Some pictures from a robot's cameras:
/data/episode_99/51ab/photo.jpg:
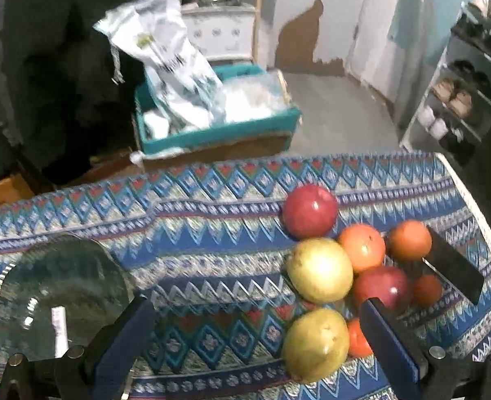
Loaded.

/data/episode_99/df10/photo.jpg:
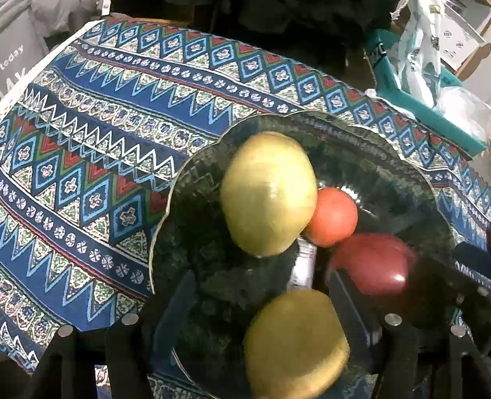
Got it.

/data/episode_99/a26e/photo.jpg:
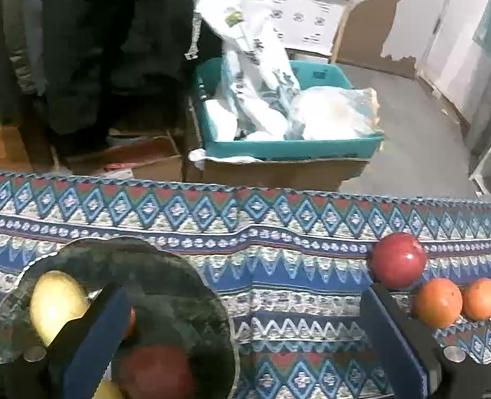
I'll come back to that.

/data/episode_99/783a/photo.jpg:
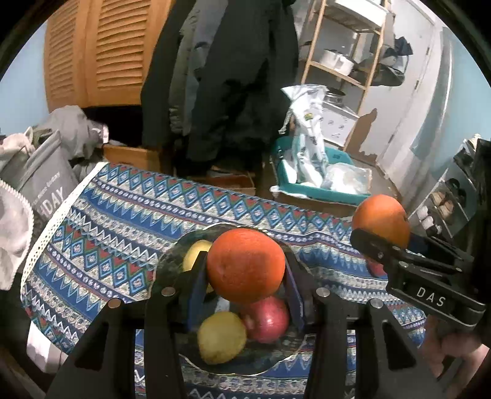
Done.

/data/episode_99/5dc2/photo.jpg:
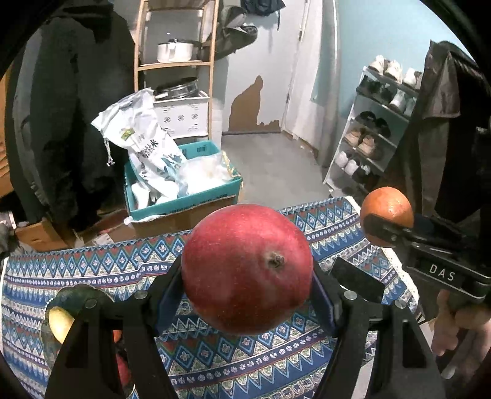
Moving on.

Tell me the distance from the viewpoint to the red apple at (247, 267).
about 2.7 inches
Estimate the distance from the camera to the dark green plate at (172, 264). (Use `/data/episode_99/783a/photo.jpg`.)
about 10.8 inches
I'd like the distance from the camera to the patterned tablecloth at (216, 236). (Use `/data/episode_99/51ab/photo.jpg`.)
about 11.8 inches
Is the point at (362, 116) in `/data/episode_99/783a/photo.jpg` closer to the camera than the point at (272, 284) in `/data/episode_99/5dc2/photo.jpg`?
nope
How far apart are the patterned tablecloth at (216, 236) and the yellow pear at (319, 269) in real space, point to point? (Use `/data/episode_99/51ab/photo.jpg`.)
about 5.1 inches
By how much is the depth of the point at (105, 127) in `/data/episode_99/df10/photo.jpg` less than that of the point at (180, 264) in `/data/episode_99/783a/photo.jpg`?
3.2 inches
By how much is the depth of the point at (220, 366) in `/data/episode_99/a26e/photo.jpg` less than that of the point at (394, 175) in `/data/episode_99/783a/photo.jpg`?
46.0 inches
